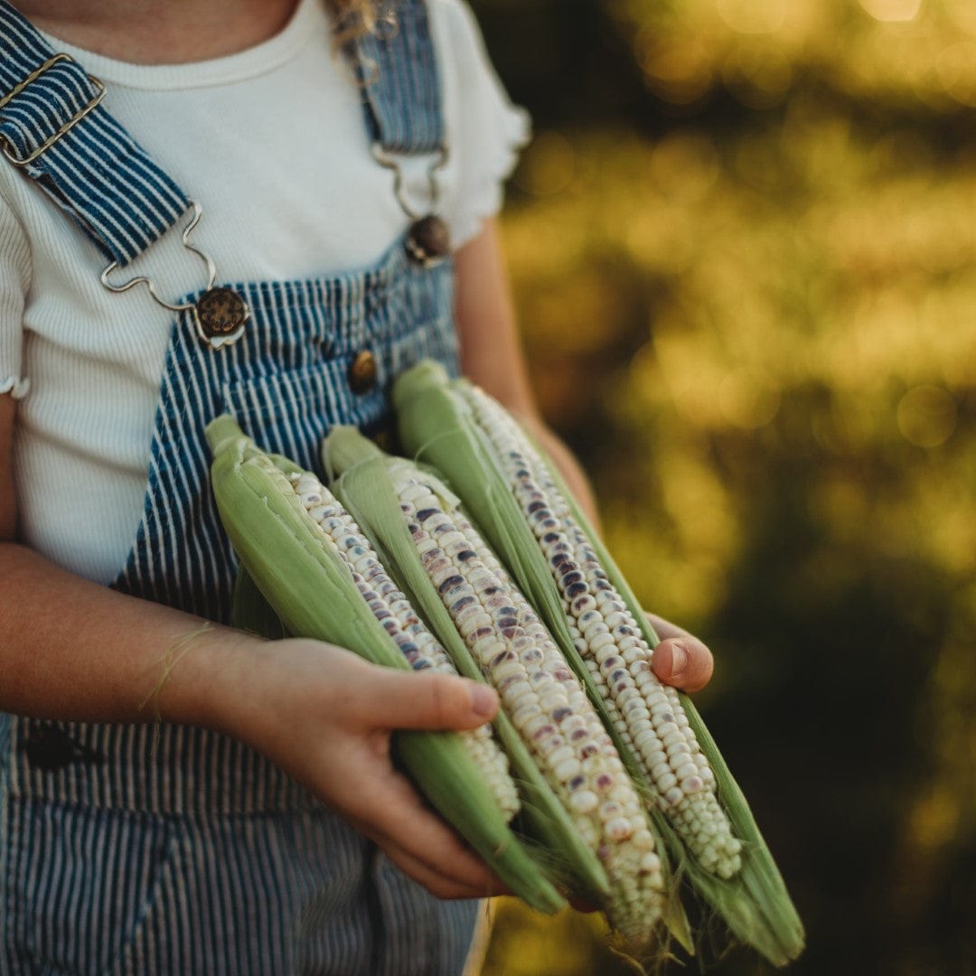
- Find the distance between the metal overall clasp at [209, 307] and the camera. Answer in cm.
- 43.5 cm.
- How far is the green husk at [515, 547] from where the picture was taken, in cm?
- 43.6 cm.
